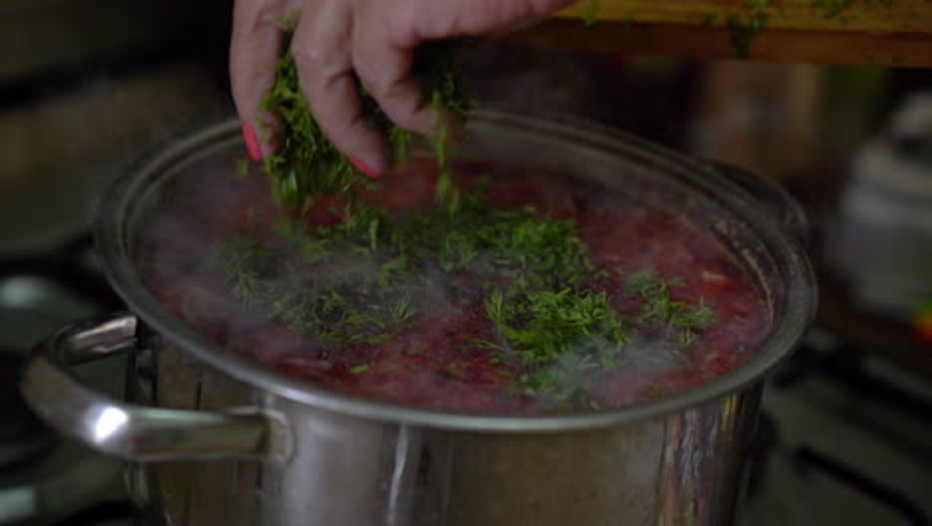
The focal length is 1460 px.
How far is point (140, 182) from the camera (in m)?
0.58
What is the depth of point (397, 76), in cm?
49.6
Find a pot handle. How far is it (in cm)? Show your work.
Position in the image: (134, 419)
Opposite edges: (26, 365), (275, 455)
Apparent size = sqrt((275 - 26)^2 + (455 - 365)^2) = 265 px
True size: about 8.5 cm
Depth = focal length * true size / apparent size = 1460 * 8.5 / 265 = 46.8 cm
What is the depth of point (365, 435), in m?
0.47
